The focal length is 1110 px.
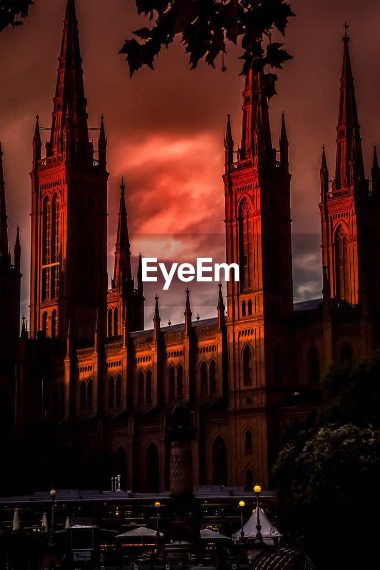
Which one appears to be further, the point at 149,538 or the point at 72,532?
the point at 149,538

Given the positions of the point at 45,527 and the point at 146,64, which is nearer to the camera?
the point at 146,64

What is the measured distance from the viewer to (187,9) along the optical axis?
11.0 metres

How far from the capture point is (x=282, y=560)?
21556 millimetres

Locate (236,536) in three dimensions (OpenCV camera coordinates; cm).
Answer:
(280, 1518, 6736)

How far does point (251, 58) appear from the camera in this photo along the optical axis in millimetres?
12229

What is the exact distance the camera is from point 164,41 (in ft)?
38.4

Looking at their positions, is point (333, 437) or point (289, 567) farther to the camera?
point (333, 437)

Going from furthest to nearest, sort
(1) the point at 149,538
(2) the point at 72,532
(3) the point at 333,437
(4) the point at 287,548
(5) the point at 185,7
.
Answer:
(1) the point at 149,538
(2) the point at 72,532
(3) the point at 333,437
(4) the point at 287,548
(5) the point at 185,7

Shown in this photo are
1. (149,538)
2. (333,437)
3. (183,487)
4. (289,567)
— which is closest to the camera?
(289,567)

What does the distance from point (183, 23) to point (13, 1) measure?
111 inches

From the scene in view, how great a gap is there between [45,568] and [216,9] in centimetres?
3907

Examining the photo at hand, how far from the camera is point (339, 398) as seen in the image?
6102 centimetres

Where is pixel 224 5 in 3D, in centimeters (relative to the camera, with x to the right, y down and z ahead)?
(36, -290, 1154)

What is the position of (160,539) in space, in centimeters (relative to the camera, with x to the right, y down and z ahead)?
(-168, 1455, 6379)

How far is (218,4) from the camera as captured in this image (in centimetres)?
1156

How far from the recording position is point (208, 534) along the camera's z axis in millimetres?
58632

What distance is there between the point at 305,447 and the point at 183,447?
479 inches

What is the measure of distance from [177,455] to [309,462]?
46.9ft

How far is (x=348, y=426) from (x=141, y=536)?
26.0m

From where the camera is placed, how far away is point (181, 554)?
4622 centimetres

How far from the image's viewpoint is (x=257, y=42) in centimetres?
1217

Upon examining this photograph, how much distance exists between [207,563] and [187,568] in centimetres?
91
